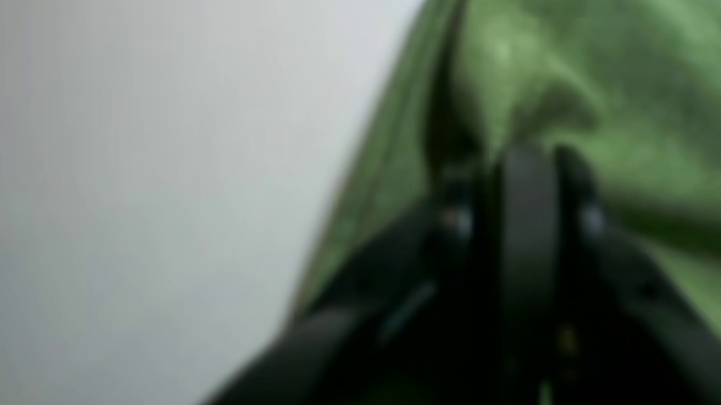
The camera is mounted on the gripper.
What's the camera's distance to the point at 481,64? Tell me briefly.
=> Somewhere near 12.0 centimeters.
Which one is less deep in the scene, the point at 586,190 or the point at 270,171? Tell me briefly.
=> Closer: the point at 586,190
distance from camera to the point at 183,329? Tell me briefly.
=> That's 12.5 centimeters.
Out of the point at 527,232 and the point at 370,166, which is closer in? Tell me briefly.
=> The point at 527,232 is closer.
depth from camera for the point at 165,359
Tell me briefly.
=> Around 12.4 centimeters.
